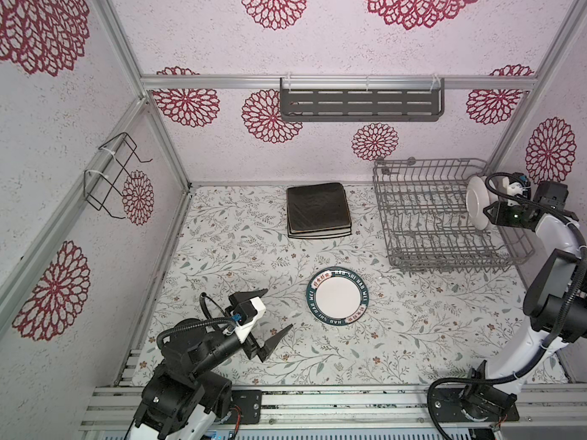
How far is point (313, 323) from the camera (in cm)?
88.8
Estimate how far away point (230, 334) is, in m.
0.572
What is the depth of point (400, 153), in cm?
118.5
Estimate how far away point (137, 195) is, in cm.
97.0
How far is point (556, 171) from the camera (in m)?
0.915
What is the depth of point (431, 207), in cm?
116.6
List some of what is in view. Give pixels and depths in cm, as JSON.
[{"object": "grey wire dish rack", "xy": [423, 204], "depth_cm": 118.0}]
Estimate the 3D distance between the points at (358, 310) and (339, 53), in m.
0.733
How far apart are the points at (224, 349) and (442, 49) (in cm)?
94.0
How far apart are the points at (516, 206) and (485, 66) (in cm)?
43.0
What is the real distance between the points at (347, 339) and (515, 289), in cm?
53.8
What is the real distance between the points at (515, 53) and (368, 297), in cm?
81.9
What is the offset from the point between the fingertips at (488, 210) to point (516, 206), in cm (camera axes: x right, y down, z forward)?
1.1, -0.9, -11.7
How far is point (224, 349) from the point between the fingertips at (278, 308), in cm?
13.7
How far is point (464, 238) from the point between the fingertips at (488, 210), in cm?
15.0
